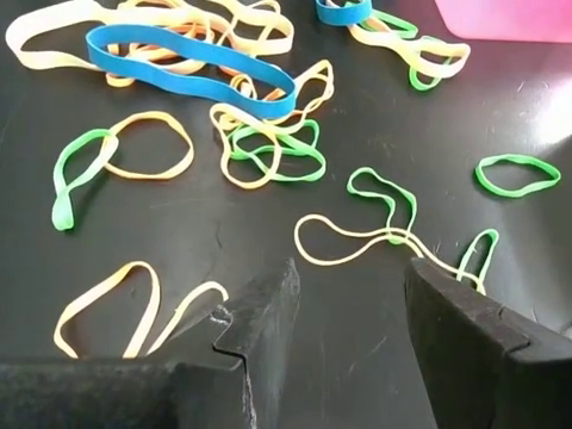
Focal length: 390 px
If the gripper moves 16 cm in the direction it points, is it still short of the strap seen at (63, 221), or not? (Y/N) N
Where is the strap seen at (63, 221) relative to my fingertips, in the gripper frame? Left: 16.5 cm / down: 3.2 cm / forward: 12.0 cm
